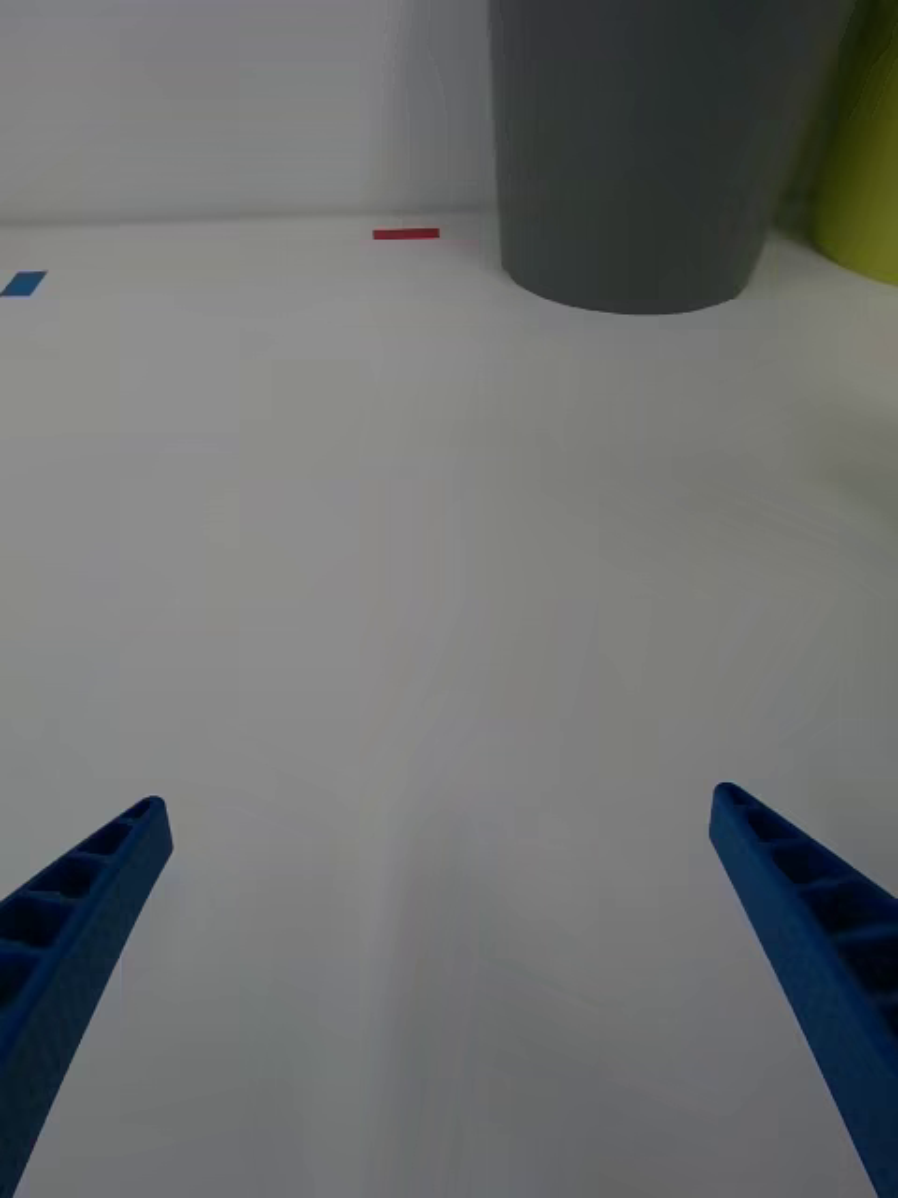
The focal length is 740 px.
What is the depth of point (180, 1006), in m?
0.163
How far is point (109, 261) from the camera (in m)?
0.473
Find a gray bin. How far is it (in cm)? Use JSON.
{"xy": [646, 152], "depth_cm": 35.1}
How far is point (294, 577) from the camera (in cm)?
26.2
